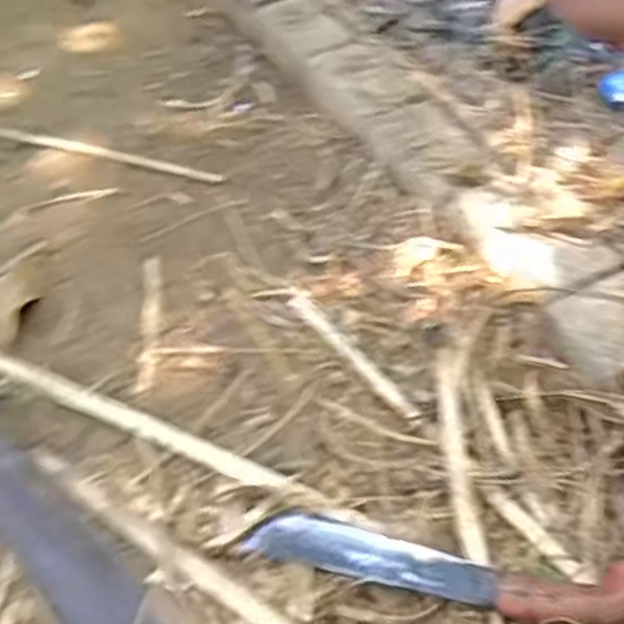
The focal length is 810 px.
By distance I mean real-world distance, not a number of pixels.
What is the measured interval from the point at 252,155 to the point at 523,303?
0.559 metres

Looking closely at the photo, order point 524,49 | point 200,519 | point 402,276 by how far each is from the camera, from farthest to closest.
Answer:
point 524,49 > point 402,276 > point 200,519

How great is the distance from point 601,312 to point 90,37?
1202mm

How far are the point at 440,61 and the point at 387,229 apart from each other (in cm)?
40.9

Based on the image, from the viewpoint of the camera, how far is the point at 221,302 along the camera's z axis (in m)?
1.005

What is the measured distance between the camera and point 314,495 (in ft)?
2.490

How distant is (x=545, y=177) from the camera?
1013 millimetres

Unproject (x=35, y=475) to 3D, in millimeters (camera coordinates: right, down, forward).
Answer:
(-264, 158, 836)

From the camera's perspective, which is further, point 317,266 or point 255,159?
point 255,159

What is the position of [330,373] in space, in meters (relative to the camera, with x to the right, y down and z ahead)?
(0.022, 0.066, 0.870)

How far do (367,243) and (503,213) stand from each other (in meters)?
0.186

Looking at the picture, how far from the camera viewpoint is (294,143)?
1.222m

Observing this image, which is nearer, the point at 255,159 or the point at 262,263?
the point at 262,263

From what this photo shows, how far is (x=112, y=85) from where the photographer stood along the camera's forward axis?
4.836ft

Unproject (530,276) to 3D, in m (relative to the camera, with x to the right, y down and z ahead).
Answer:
(0.247, -0.040, 0.892)

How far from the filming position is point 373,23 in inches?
54.93

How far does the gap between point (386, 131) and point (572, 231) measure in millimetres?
342

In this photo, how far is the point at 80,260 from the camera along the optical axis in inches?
44.20

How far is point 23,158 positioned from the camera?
4.392 ft

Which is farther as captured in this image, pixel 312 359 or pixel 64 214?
pixel 64 214

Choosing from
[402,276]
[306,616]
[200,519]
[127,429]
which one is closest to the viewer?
[306,616]

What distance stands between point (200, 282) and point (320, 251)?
0.154 meters

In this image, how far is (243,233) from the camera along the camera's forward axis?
3.626 ft
